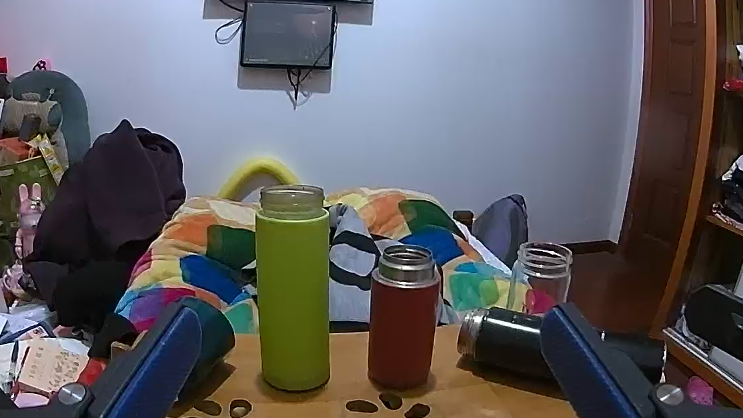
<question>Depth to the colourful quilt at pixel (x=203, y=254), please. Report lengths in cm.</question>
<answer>82.0</answer>
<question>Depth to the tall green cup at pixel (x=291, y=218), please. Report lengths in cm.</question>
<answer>31.6</answer>
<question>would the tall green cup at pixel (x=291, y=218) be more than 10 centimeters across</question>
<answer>nope</answer>
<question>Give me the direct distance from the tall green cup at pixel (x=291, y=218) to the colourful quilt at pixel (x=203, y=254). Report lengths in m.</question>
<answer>0.598</answer>
